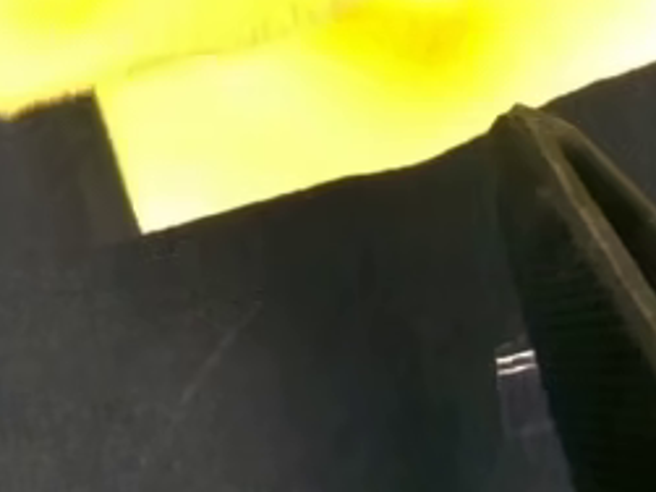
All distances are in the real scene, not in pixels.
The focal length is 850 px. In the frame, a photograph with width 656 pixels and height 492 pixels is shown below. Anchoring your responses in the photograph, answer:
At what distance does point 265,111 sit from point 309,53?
0.015 m

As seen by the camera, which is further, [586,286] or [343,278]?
[343,278]

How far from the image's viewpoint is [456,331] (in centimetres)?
22.9

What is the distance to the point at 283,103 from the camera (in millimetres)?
184

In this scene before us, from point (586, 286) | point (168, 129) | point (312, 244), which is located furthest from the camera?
point (312, 244)

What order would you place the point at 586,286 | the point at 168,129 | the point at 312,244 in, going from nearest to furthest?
the point at 586,286 → the point at 168,129 → the point at 312,244

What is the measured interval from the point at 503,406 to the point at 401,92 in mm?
97

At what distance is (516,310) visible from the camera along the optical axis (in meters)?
0.232

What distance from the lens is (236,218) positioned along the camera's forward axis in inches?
8.00

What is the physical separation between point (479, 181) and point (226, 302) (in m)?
0.067

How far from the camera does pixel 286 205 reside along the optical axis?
205mm

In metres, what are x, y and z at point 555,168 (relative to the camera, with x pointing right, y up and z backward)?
(0.029, 0.010, -0.122)

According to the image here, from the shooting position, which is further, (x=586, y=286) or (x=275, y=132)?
(x=275, y=132)

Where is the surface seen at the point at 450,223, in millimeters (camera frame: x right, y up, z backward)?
(28, 6, -217)

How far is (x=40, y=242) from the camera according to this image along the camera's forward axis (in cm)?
19.3

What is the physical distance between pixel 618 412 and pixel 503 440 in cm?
14.6

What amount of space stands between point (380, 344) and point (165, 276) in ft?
0.190

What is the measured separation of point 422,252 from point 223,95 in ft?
0.218

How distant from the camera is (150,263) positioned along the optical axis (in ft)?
0.664

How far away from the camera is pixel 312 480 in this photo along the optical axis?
0.778 feet

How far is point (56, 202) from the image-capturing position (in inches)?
7.50

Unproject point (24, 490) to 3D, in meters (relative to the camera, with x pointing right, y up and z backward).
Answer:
(-0.081, -0.067, -0.220)
